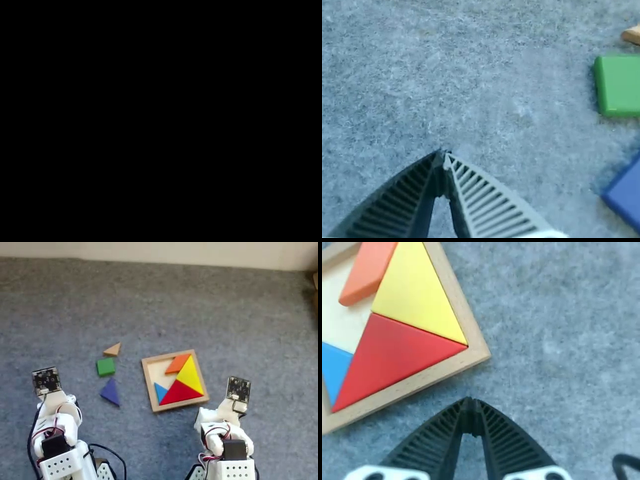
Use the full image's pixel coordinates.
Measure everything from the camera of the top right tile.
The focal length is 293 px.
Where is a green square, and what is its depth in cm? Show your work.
Pixel: (633, 84)
Edge pixels: (630, 54), (630, 116)
Apparent size = 116 - 54 = 62 px
True size ~ 3.5 cm
Depth = focal length * true size / apparent size = 293 * 3.5 / 62 = 16.5 cm
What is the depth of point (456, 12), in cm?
19.0
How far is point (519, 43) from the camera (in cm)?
17.9
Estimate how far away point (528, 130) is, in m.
0.16
